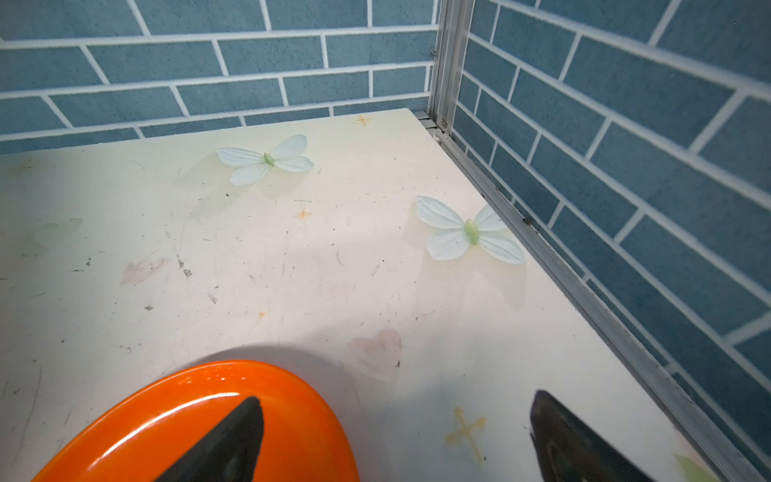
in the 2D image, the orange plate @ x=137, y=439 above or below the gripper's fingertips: below
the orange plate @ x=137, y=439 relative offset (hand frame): 0.127 metres to the left, 0.052 metres down and 0.022 metres forward
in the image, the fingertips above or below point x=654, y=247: below
